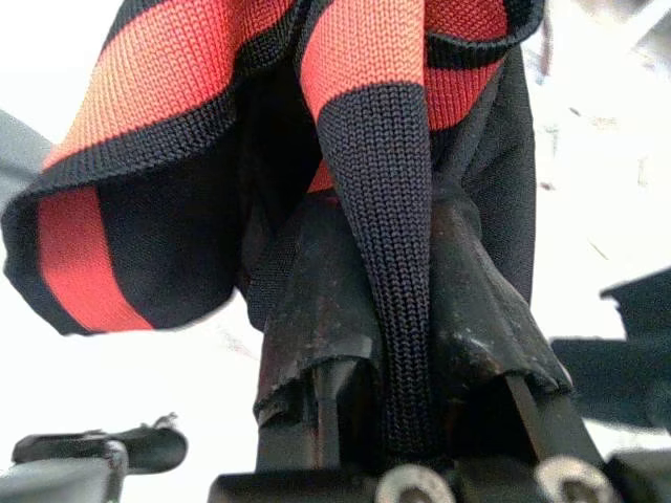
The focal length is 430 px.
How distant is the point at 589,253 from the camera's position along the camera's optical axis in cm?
94.4

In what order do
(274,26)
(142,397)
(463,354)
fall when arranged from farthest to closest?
(142,397), (274,26), (463,354)

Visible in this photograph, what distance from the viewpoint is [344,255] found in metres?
0.06

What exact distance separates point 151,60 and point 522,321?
6.9 cm

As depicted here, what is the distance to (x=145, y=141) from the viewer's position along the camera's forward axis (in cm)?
6.8

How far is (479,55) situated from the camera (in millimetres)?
73

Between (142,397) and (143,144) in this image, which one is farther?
(142,397)

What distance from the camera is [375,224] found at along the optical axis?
0.06 metres

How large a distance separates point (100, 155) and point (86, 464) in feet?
1.37

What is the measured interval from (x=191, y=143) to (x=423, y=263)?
0.04 meters

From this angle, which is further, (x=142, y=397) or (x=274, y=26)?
(x=142, y=397)

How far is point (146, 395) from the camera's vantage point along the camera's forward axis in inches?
25.49

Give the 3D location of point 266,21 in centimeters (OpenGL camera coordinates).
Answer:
(-1.3, 4.1, -7.8)

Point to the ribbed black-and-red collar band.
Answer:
(382, 157)

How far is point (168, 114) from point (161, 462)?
66.3 cm

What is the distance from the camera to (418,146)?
0.193 feet

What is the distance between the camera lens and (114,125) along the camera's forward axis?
0.07 m

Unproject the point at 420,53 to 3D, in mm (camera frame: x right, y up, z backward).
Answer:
(12, 28, -61)
